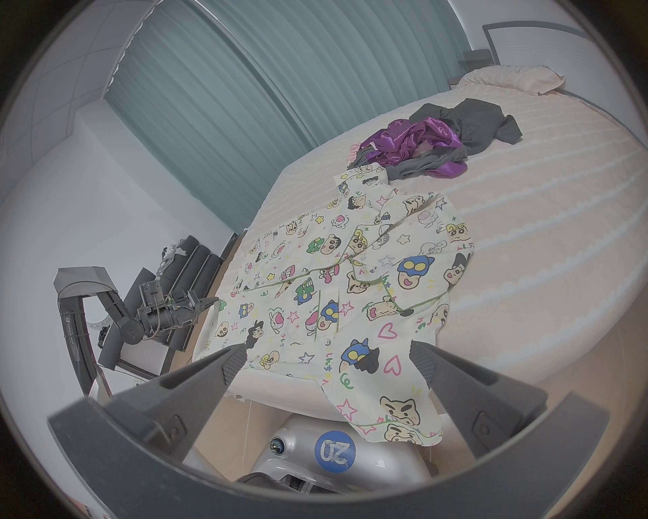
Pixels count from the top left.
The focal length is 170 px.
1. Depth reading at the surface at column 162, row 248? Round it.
1.7 m
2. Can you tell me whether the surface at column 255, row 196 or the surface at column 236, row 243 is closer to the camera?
the surface at column 255, row 196
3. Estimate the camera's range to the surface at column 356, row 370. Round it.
0.2 m
